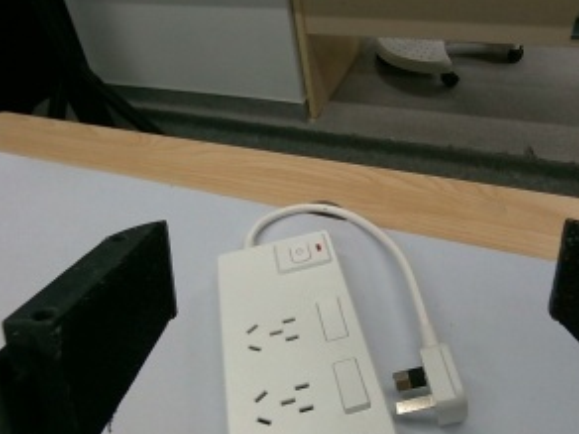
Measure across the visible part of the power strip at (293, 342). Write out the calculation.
Physical size: about 8.6 cm
Edge pixels: (222, 348), (364, 338)
Size in the image = sqrt((364 - 222)^2 + (348 - 338)^2) = 142 px
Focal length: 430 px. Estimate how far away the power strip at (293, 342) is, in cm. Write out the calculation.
Depth = focal length * physical size / size in the image = 430 * 8.6 / 142 = 26.0 cm
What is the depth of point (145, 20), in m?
1.553
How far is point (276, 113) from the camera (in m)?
1.656
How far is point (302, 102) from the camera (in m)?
1.588
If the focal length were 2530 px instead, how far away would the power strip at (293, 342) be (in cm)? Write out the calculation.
Depth = focal length * physical size / size in the image = 2530 * 8.6 / 142 = 153.2 cm
